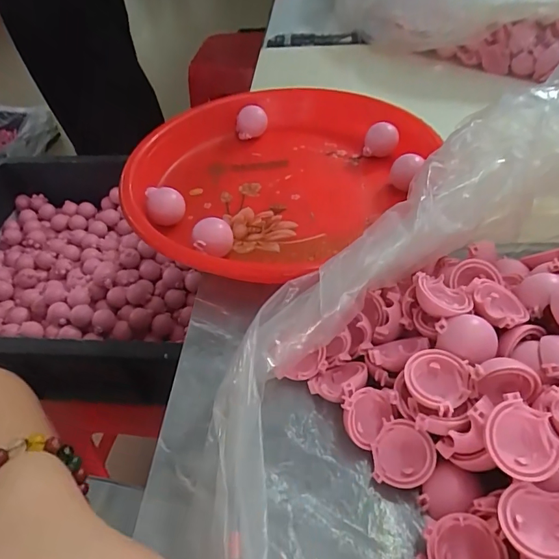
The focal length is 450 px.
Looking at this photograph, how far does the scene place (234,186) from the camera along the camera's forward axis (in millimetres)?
384

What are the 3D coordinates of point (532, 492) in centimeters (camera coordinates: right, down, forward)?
(9.8, 8.3, 17.4)

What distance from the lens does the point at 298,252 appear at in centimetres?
32.9

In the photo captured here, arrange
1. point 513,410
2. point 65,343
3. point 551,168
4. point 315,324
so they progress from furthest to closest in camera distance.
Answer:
point 65,343 → point 551,168 → point 315,324 → point 513,410

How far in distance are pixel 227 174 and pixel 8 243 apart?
52.6cm

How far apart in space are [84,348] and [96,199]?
37.1 centimetres

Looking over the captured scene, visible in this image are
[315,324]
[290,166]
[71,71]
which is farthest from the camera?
[71,71]

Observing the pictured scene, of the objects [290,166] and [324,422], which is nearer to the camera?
[324,422]

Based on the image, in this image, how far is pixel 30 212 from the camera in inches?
30.57

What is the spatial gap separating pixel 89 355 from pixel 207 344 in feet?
0.887

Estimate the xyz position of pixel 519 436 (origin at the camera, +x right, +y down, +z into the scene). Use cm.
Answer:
(9.7, 6.4, 18.1)

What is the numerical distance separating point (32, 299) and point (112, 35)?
66.8 centimetres

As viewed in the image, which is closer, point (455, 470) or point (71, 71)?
point (455, 470)

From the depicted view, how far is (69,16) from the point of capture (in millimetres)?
965

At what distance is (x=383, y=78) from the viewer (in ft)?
1.988

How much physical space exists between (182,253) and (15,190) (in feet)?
2.134

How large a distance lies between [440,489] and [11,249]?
0.752 meters

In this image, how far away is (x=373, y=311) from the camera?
266 mm

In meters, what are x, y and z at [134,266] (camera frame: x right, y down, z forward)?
(-0.214, -0.020, 0.665)

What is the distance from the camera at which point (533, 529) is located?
0.168 m

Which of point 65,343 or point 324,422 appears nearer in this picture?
point 324,422

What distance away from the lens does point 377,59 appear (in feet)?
2.075

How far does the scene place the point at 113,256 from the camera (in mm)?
682
